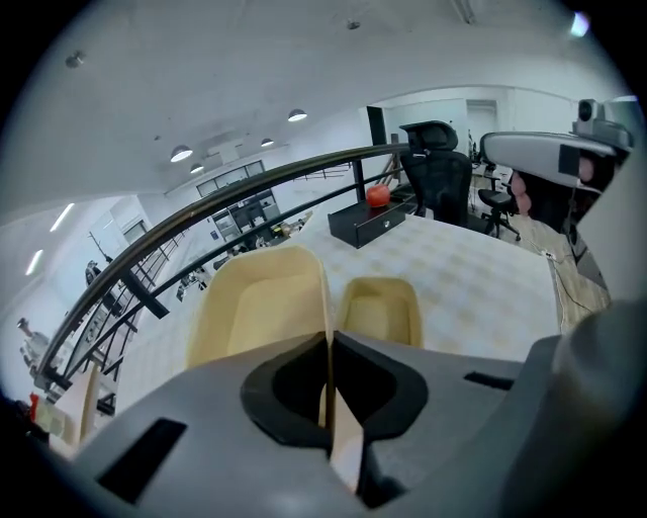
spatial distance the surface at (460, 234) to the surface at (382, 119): 5.38 metres
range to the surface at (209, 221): 5.77 metres
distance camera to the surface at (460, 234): 0.37 metres
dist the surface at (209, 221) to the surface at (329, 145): 5.85 metres
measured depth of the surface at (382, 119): 3.58 metres
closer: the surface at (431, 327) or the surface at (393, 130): The surface at (431, 327)
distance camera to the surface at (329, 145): 4.56 metres
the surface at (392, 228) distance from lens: 0.49 metres
